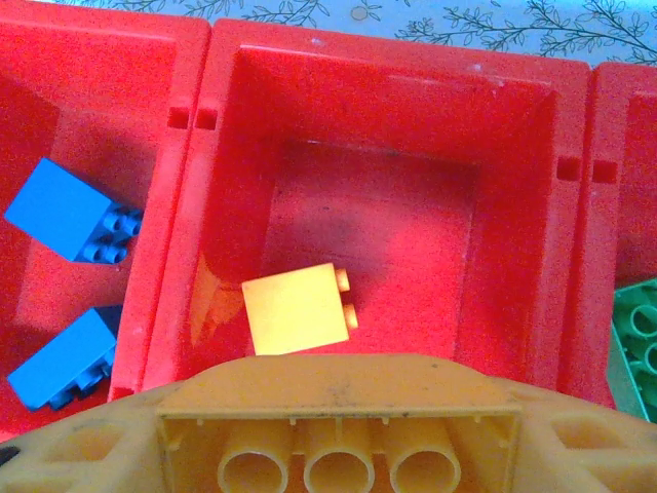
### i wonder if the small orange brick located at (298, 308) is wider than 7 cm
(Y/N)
N.

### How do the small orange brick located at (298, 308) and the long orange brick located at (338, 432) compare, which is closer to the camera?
The long orange brick.

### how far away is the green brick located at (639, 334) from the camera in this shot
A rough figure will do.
Around 16 cm.

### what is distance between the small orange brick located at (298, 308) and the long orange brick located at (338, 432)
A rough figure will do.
Around 9 cm.

